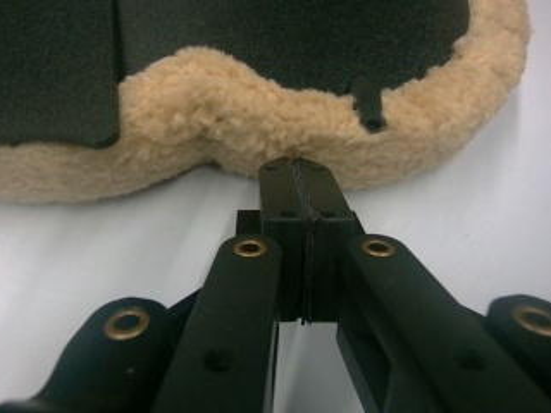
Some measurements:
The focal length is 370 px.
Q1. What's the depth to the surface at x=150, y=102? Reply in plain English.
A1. The z-distance from the camera to the surface at x=150, y=102 is 0.101m.

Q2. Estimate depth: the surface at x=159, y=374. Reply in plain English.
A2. Measured from the camera, the surface at x=159, y=374 is 0.056m away.

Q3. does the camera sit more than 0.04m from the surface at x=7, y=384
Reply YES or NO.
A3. YES.

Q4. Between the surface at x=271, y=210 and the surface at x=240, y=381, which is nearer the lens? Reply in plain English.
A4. Between the surface at x=240, y=381 and the surface at x=271, y=210, the lens is nearest to the surface at x=240, y=381.

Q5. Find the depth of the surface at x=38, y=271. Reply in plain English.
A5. Relative to the camera, the surface at x=38, y=271 sits at a depth of 0.104m.

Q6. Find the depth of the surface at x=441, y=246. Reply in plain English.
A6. The range from the camera to the surface at x=441, y=246 is 0.113m.

